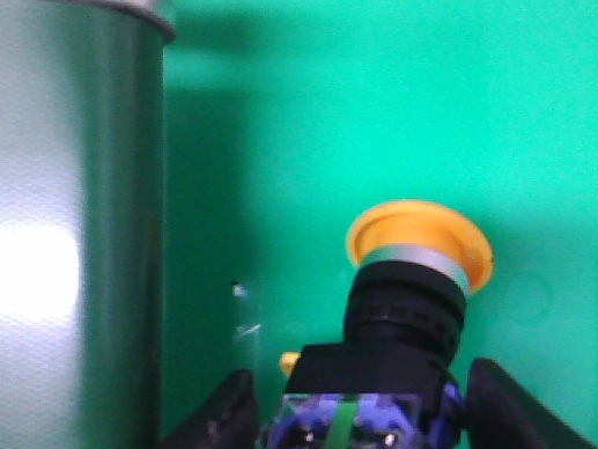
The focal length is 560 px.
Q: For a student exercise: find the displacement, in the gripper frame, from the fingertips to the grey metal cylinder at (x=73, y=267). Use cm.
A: 5.3 left, 3.3 up, 0.3 back
